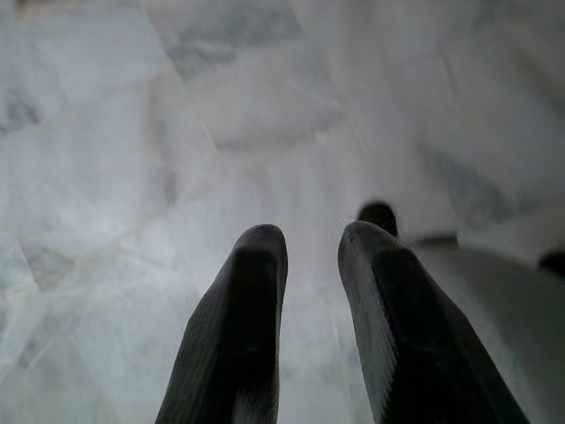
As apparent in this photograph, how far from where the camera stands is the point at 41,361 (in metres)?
0.717

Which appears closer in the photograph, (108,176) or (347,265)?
(347,265)

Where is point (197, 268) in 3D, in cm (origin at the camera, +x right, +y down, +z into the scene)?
(-16.7, 10.7, 67.2)

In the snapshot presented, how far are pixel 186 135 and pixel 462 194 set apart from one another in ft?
1.681

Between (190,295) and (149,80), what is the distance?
1.388 feet

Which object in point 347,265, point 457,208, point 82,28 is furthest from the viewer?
point 82,28

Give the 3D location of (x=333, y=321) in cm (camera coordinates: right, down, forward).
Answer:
(8.4, 19.6, 64.4)

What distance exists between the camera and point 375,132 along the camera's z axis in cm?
63.9

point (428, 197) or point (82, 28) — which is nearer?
point (428, 197)

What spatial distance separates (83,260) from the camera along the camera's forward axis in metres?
0.704

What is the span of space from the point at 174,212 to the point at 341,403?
465mm

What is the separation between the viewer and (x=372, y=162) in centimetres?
63.9

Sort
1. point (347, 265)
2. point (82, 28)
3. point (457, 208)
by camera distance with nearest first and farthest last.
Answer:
point (347, 265) < point (457, 208) < point (82, 28)

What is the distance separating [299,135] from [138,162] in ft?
1.037

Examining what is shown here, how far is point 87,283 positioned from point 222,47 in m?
0.528

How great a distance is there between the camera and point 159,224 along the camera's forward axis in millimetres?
682

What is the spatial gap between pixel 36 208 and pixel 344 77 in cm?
65.9

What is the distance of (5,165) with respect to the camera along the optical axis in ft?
2.398

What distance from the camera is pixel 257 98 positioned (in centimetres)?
66.6

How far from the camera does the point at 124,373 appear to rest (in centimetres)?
69.4

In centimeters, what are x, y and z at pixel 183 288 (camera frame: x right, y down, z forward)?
(-19.5, 14.5, 67.6)

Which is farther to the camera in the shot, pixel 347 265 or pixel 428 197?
pixel 428 197

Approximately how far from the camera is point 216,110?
0.675m
